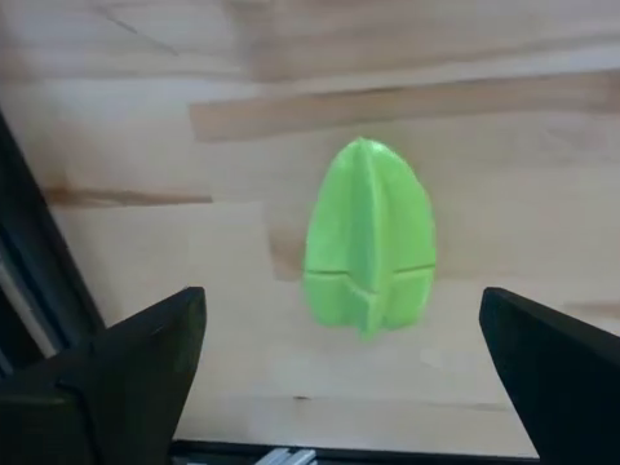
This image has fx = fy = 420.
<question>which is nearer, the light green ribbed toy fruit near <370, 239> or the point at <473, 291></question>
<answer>light green ribbed toy fruit near <370, 239></answer>
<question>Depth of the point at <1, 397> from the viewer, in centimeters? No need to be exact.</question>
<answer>5</answer>
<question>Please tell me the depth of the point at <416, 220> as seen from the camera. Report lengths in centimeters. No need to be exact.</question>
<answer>15</answer>
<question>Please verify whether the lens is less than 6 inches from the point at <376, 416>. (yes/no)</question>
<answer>No.</answer>
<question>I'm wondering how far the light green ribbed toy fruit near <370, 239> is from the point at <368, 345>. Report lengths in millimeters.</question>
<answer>95</answer>
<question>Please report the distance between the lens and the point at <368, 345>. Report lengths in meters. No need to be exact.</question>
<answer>0.22</answer>
